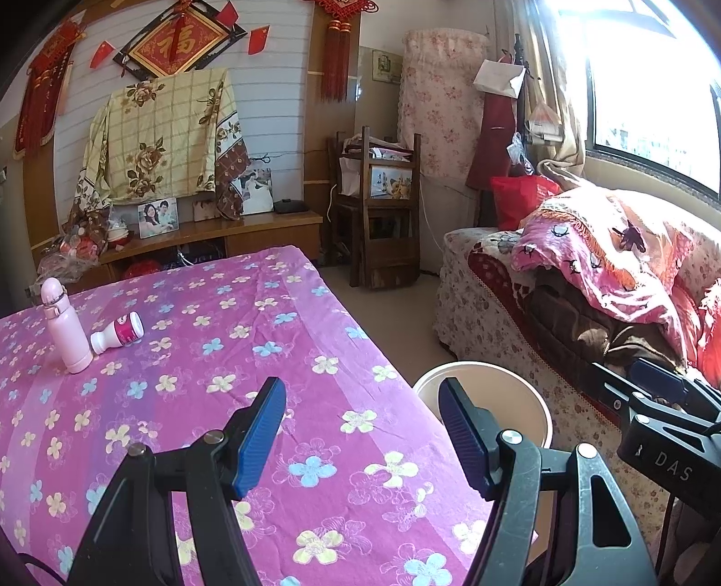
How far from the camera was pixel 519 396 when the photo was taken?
453mm

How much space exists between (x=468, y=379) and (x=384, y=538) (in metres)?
0.40

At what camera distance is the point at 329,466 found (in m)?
0.23

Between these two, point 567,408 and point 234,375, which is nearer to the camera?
point 234,375

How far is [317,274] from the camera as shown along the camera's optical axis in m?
0.66

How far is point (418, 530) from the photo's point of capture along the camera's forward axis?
0.564ft

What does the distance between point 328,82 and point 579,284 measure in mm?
1761

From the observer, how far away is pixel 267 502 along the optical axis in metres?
0.19

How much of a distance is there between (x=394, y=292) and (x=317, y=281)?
998mm

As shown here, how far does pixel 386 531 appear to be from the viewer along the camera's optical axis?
0.17 meters

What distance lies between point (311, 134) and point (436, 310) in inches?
52.51

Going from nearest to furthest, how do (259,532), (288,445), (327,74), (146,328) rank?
(259,532) < (288,445) < (146,328) < (327,74)

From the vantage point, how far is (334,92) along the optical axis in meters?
1.48

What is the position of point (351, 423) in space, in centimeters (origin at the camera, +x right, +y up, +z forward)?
(-1.0, -14.5, 28.6)

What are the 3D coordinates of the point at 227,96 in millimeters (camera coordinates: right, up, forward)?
(-717, 1088, 1119)

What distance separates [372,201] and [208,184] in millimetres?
872

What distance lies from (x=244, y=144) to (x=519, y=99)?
156.4 centimetres

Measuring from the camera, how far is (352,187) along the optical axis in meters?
1.53

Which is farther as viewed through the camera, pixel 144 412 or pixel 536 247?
pixel 536 247

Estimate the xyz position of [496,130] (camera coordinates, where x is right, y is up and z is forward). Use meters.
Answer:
(0.703, 0.857, 1.155)

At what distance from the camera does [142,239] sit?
119.2 centimetres

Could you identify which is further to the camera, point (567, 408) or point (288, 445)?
point (567, 408)

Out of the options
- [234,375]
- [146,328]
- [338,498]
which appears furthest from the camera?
[146,328]
